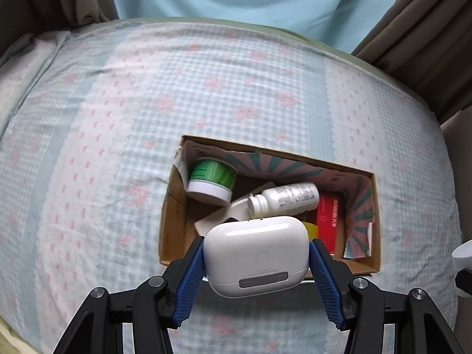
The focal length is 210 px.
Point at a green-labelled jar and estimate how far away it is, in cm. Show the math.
Position in the image: (211, 181)
Opposite edges: (189, 176), (233, 186)
Apparent span = sqrt((233 - 189)^2 + (186 - 176)^2) = 45 px
True span ≈ 6.9 cm
Distance = focal length * true span / apparent span = 210 * 6.9 / 45 = 32.2 cm
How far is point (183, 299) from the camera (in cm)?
7.1
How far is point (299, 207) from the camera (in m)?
0.33
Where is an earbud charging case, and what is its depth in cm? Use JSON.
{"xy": [257, 255], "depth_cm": 9.4}
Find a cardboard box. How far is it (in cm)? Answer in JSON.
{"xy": [176, 218], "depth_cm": 28.5}
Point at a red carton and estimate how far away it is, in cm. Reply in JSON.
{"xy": [331, 218], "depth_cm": 35.3}
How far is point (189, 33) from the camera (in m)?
0.45
